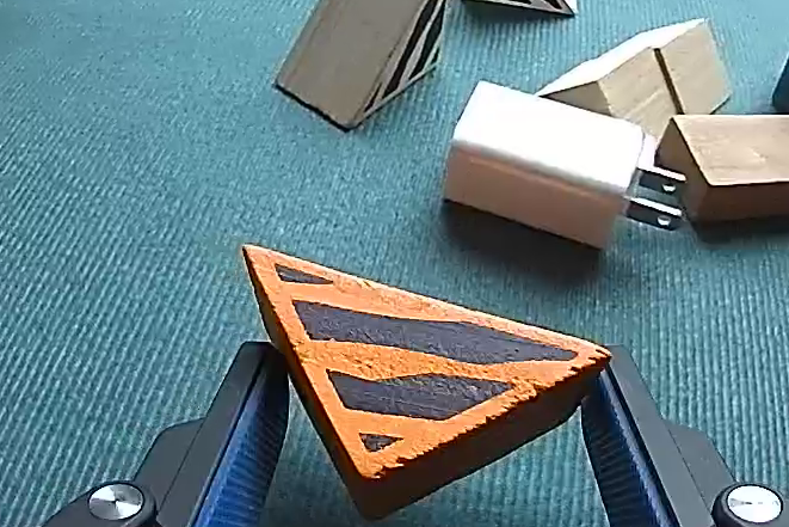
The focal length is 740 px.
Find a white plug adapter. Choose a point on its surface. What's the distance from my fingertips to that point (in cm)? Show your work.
Where the fingertips would meet: pixel (427, 361), depth ≈ 13.1 cm
White plug adapter: pixel (544, 164), depth ≈ 16.5 cm
Forward = object depth - fingertip depth = 16.5 - 13.1 = 3.4 cm
Right of the fingertips ≈ 2.6 cm
Down from the fingertips ≈ -3.6 cm
Distance = sqrt(forward^2 + right^2 + down^2) = sqrt(3.4^2 + 2.6^2 + (-3.6)^2) = 5.6 cm
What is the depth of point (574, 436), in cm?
14.0
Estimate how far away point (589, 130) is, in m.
0.17
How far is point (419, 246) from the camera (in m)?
0.17
